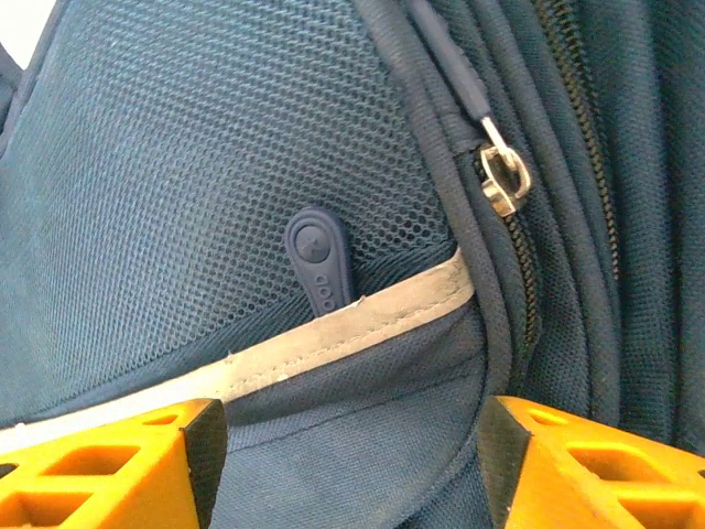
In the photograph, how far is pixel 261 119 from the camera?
88 mm

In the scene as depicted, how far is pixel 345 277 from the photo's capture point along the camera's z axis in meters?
0.089

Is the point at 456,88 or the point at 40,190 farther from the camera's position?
the point at 40,190

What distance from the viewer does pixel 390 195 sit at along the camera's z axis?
0.087 m

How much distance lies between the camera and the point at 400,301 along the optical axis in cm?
8.7

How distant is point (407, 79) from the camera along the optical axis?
0.262 feet

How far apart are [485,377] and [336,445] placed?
0.128ft

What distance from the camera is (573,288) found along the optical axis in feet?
0.297

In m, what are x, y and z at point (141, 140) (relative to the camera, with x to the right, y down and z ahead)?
(-0.047, -0.027, 0.098)

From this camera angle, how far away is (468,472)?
9.9cm

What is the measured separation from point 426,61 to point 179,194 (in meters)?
0.059

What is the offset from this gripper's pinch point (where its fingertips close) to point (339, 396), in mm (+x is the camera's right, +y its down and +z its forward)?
(-3, -3, 5)

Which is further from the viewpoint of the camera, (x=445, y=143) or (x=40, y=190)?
(x=40, y=190)

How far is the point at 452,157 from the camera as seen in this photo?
83 millimetres

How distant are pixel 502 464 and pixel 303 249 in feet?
0.186

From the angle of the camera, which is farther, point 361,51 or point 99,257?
point 99,257

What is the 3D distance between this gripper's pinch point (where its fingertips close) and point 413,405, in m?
0.015

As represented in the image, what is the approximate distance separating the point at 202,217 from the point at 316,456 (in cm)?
6.3

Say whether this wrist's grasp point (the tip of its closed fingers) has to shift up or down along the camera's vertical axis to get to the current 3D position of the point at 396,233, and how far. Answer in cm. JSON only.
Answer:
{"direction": "up", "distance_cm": 4.0}

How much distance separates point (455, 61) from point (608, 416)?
0.081 meters

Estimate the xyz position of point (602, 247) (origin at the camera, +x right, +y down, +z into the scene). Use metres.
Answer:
(0.055, -0.003, 0.094)

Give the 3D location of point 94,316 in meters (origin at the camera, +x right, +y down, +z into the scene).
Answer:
(-0.067, 0.014, 0.112)

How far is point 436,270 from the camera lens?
3.36 inches

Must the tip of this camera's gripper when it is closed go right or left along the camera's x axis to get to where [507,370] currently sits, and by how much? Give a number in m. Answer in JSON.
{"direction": "right", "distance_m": 0.032}

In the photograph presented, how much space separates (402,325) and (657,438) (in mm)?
68
